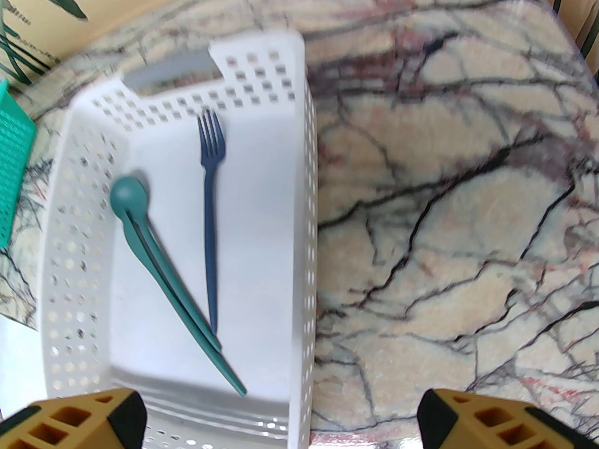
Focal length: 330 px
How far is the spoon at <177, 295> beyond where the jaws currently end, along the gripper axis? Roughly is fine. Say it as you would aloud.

One hundred thirty-seven millimetres.

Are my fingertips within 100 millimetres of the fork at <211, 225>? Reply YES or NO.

NO.

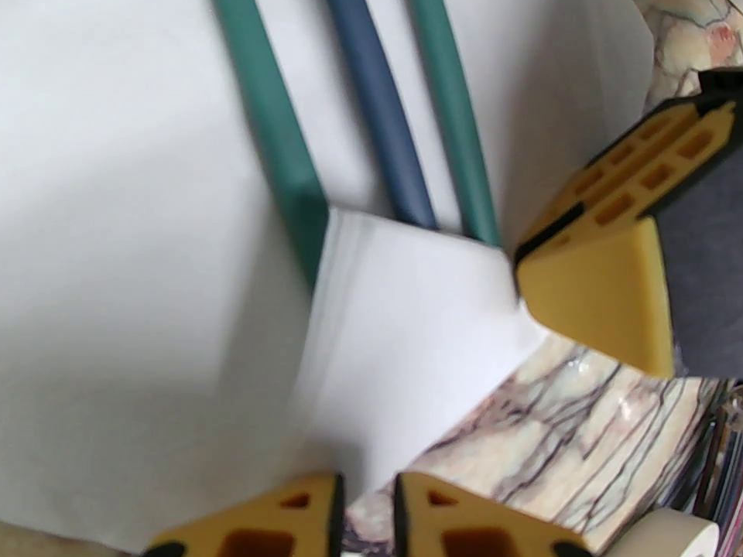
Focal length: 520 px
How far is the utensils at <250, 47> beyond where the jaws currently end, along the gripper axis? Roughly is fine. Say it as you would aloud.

Twenty-eight millimetres.

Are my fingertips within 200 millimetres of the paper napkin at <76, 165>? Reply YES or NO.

YES.

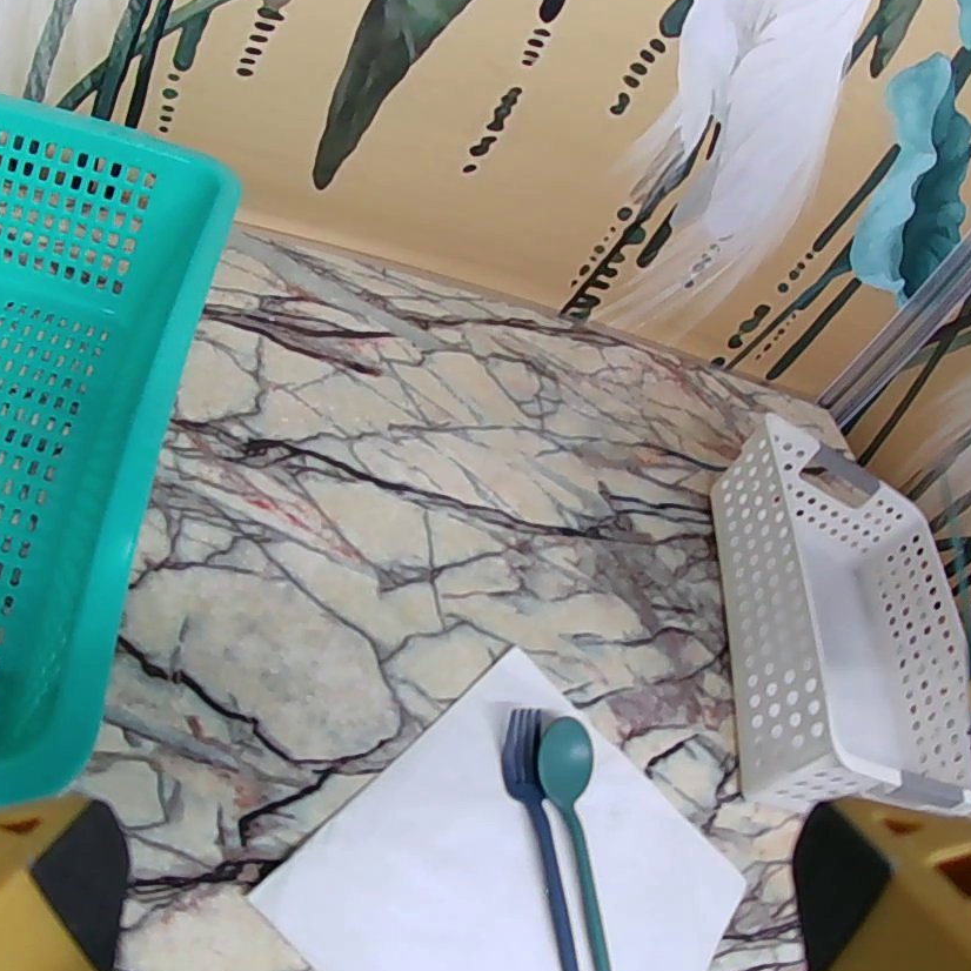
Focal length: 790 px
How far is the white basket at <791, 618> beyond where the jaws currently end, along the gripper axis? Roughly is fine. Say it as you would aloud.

Two hundred eighty-two millimetres.

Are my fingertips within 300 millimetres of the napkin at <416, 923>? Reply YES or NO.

YES.

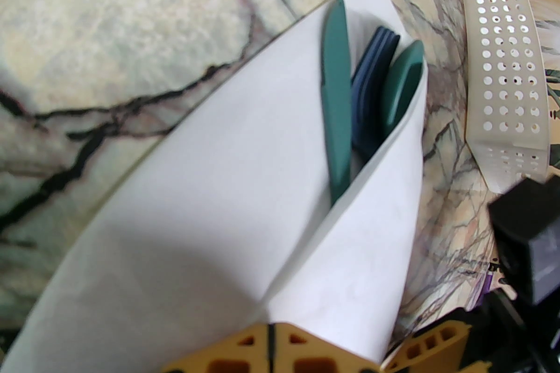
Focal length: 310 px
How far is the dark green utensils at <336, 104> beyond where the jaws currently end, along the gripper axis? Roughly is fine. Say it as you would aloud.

Thirty-seven millimetres.

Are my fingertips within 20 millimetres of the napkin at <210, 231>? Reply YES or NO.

NO.

